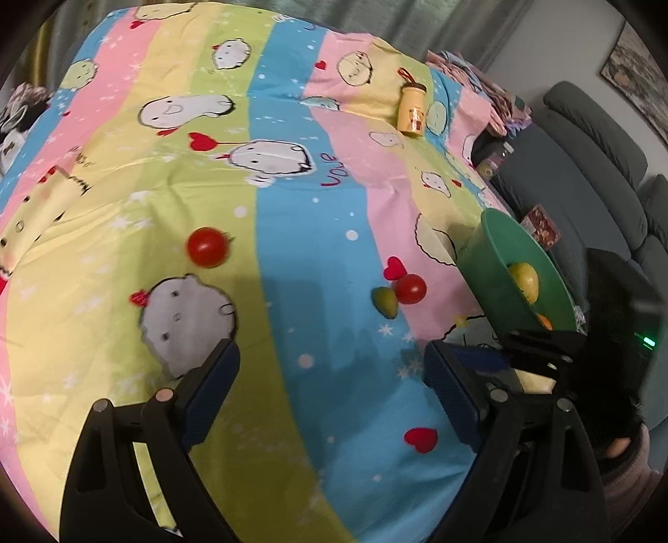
Prompt: If you moved straight from the lens to each object at the same pace, which trip, to the beige bottle at (411, 106) or the cherry tomato at (411, 287), would be slower?
(1) the beige bottle
(2) the cherry tomato
Response: 1

Prompt: With depth measured from the camera, does `depth(the cherry tomato at (411, 287)) < depth(the beige bottle at (411, 106))` hold?
(1) no
(2) yes
Response: 2

